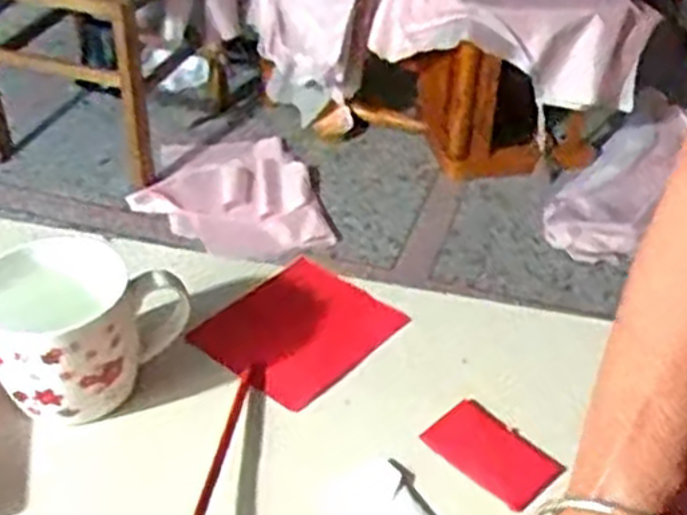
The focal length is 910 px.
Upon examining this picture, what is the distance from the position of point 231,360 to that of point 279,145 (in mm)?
1415

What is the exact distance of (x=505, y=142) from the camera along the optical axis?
1.89m

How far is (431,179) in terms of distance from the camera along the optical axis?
6.313ft

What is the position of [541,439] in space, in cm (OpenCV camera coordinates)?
(11.6, 10.6, 51.9)

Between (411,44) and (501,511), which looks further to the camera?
(411,44)

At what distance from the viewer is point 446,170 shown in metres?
1.86

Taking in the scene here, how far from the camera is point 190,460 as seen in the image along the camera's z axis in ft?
1.74

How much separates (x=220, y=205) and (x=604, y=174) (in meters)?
0.77

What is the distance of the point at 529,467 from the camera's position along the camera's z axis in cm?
50.6

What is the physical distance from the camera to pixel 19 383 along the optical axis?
506 mm

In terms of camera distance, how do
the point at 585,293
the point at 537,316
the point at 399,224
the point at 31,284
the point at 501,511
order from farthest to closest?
the point at 399,224, the point at 585,293, the point at 537,316, the point at 31,284, the point at 501,511

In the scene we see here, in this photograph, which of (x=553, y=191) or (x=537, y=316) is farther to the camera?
(x=553, y=191)

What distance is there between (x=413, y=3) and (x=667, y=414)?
60.57 inches

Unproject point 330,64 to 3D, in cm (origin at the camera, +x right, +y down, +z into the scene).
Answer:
(-2.1, -36.4, 176.9)

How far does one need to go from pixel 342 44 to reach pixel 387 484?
4.511ft

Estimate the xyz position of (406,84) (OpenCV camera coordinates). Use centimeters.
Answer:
(14.2, -37.7, 202.6)

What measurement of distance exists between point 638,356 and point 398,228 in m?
1.44

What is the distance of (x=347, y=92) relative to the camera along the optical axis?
1897 mm

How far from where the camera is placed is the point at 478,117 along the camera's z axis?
5.992 feet

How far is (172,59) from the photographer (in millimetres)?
1910

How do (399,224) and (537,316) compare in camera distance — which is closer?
(537,316)

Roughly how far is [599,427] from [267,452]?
0.741ft

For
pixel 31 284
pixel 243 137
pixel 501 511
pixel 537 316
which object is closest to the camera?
pixel 501 511
